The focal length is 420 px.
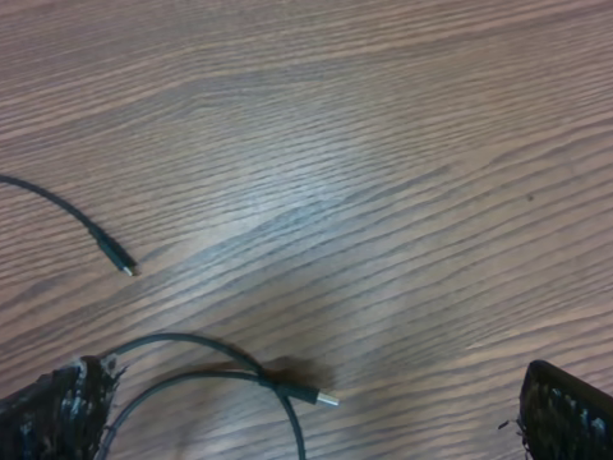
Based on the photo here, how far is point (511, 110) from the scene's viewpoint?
0.284 metres

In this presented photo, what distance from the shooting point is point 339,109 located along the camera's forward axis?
0.917 ft

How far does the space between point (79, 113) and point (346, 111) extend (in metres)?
0.175

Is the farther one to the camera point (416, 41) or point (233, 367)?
point (416, 41)

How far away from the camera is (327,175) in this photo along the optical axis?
0.274m

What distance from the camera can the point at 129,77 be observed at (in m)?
0.277

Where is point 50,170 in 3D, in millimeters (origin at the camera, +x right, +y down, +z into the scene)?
(-163, -38, 269)

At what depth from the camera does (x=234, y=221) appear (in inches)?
10.59

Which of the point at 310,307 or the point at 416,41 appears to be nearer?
the point at 310,307

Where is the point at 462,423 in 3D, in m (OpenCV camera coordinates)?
(0.100, 0.124, 0.260)

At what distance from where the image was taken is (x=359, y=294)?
26.7cm

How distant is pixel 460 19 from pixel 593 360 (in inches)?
9.92

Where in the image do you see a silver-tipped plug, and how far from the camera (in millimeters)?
[314,399], 243 millimeters

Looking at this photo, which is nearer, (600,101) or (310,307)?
(310,307)

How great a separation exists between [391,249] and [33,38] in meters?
0.274

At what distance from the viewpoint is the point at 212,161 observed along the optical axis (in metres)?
0.273

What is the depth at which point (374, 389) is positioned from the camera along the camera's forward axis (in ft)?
0.855

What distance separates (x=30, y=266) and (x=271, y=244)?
0.492ft
